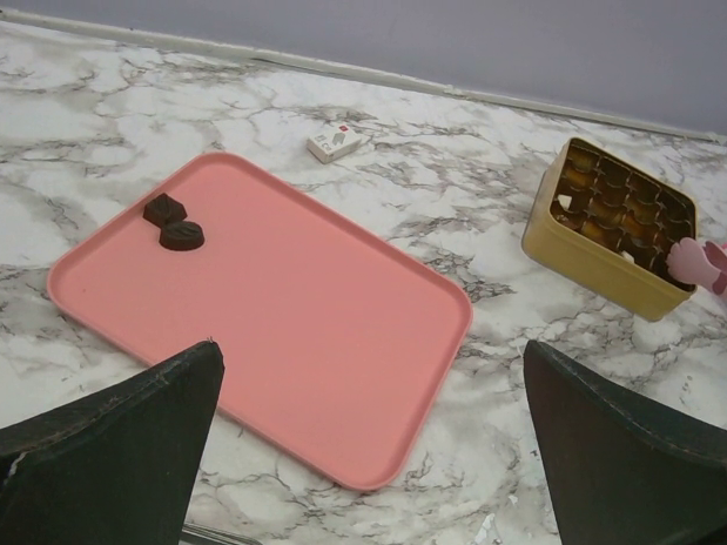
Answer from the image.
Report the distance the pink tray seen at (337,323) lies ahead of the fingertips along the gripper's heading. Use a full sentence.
Along where the gripper points, the separation between its tips and the pink tray is 7.1 inches.

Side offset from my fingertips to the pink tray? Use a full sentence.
Compared with the fingertips, the pink tray sits off to the side by 1.6 inches to the left.

